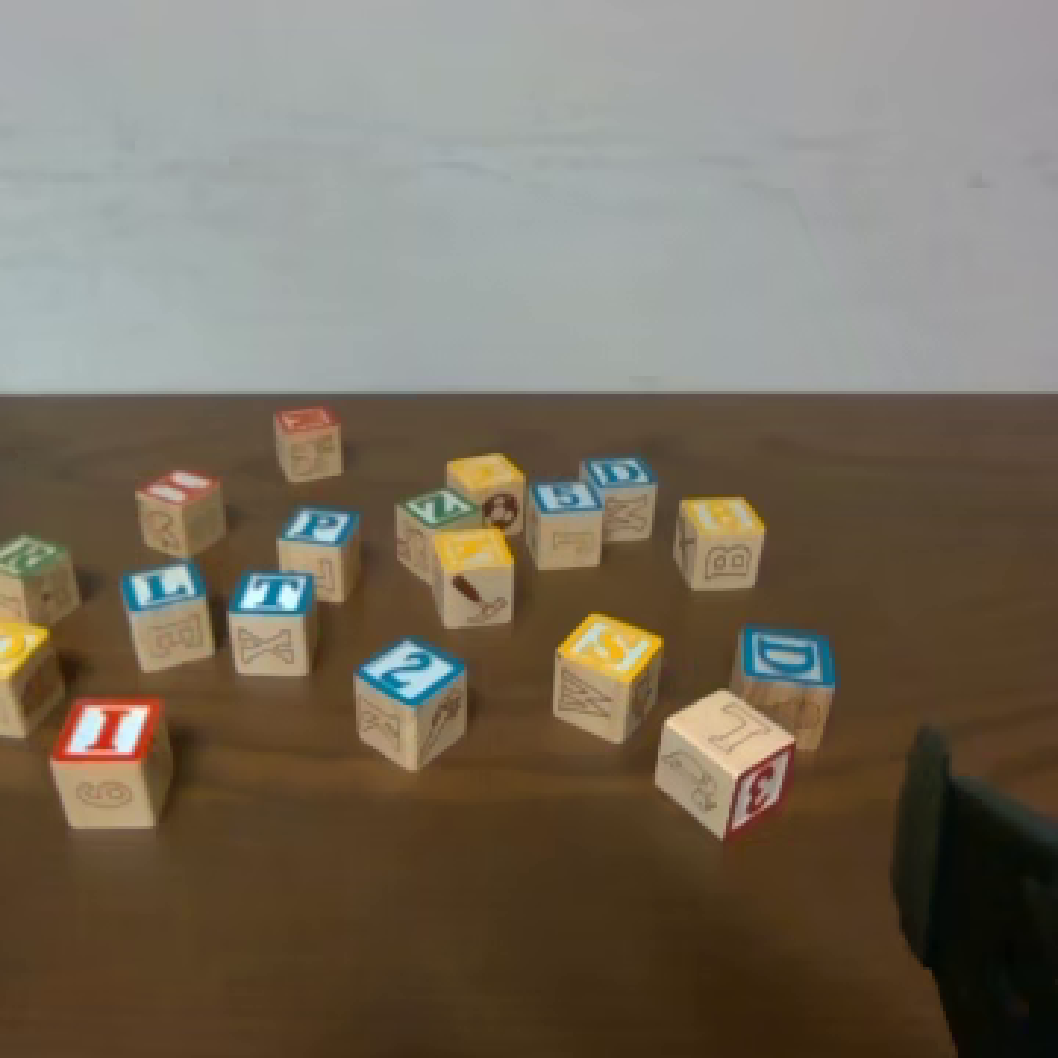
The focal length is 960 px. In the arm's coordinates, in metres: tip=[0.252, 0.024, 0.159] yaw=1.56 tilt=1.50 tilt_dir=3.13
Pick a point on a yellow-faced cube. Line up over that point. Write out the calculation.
Yellow-faced cube: pixel (609, 656)
Spot straight below the gripper: below the image
Offset right in the image ~ 0.066 m
Offset up in the image ~ 0.213 m
Image right, in the arm's axes = (cos(yaw), sin(yaw)) = (cos(1.56), sin(1.56)) = (0.011, 1.000)
Image up, in the arm's axes = (-sin(yaw), cos(yaw)) = (-1.000, 0.011)
Move = offset right * image right + offset up * image up = 0.066 * (0.011, 1.000) + 0.213 * (-1.000, 0.011) = (-0.212, 0.068) m
Goal = tip + move = (0.252, 0.024) + (-0.212, 0.068) = (0.040, 0.092) m
Length of the move = sqrt((-0.212)**2 + 0.068**2) = 0.223 m
Lined up to begin with (within 0.02 m)? 0.223 >= 0.02, so no
